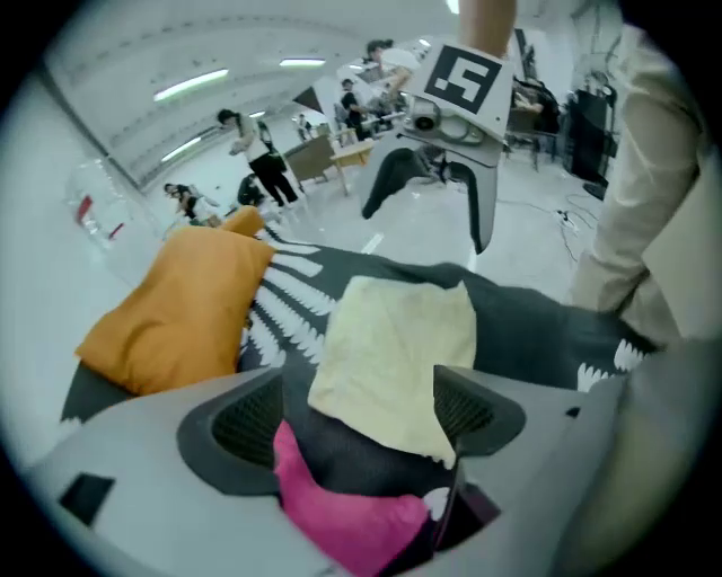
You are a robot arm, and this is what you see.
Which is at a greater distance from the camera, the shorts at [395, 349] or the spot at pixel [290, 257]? the spot at pixel [290, 257]
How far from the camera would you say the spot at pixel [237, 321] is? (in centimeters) 31.8 centimeters
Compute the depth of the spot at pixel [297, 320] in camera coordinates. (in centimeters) 32.8 centimeters
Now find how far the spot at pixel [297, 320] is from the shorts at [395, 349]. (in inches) 8.1 inches
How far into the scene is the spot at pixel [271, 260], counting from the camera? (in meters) 0.541 meters
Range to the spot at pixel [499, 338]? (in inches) 7.8 inches
